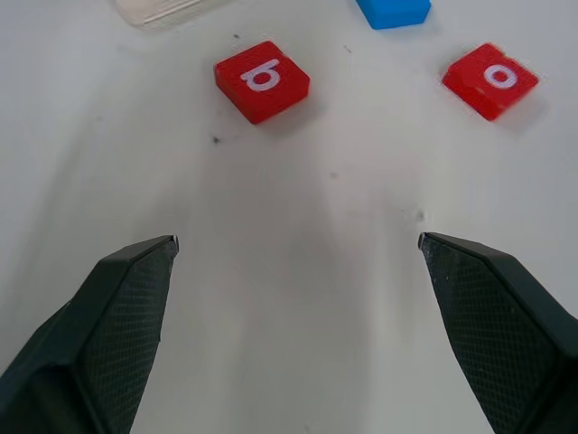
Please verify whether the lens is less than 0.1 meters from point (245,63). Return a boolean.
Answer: False
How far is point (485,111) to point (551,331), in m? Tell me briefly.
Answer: About 0.155 meters.
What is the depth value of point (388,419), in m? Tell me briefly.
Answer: Close to 0.130 meters.
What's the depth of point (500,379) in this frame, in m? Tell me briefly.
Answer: Depth: 0.069 meters.
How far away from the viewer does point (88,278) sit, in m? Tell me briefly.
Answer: Depth: 0.069 meters.
